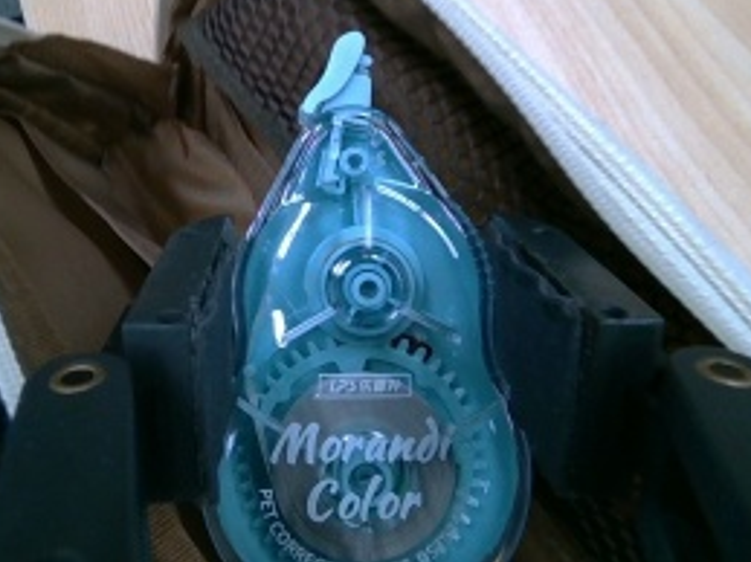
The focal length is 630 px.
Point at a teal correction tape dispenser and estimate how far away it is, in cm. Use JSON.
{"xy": [372, 473], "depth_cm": 7.9}
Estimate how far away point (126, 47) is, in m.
0.23
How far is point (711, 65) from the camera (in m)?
0.23
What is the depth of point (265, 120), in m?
0.15
